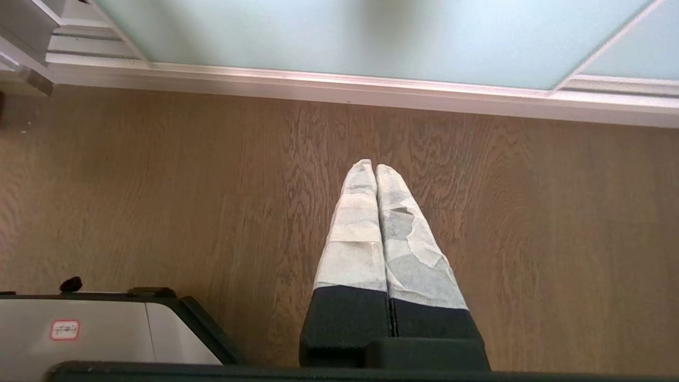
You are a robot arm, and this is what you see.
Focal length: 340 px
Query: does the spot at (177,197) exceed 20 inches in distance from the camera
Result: yes
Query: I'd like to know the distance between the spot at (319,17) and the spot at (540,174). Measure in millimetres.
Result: approximately 564 millimetres
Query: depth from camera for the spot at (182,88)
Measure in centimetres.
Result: approximately 74.8 centimetres
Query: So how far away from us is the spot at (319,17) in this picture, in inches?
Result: approximately 20.9 inches
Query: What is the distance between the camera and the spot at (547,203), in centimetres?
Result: approximately 72.3 centimetres
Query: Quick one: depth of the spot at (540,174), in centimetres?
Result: approximately 73.6 centimetres
